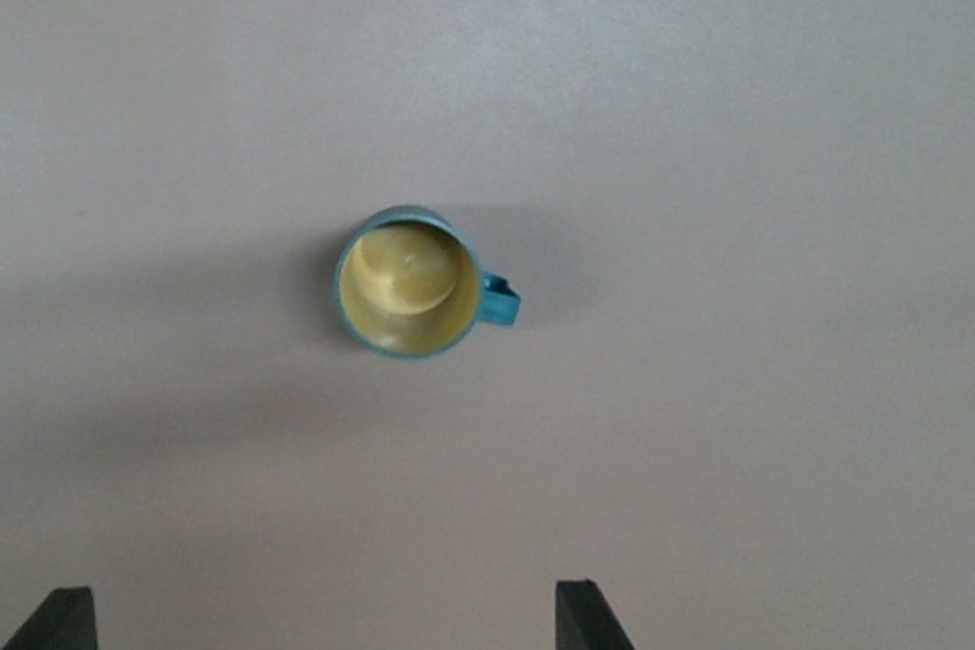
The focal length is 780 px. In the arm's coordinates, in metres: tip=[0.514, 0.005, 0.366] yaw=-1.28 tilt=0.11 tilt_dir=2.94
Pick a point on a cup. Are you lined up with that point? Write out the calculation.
Cup: pixel (416, 283)
Spot straight below the gripper: (388, 282)
Error right in the picture ~ 0.018 m
Error up in the picture ~ -0.001 m
Picture right, in the arm's axes = (cos(yaw), sin(yaw)) = (cos(-1.28), sin(-1.28)) = (0.287, -0.958)
Picture up, in the arm's axes = (-sin(yaw), cos(yaw)) = (0.958, 0.287)
Move = error right * picture right + error up * picture up = 0.018 * (0.287, -0.958) + (-0.001) * (0.958, 0.287) = (0.004, -0.018) m
New position = tip + move = (0.514, 0.005) + (0.004, -0.018) = (0.518, -0.013) m
Distance to move = sqrt(0.004**2 + (-0.018)**2) = 0.018 m
Lined up (within 0.02 m)? 0.018 < 0.02, so yes
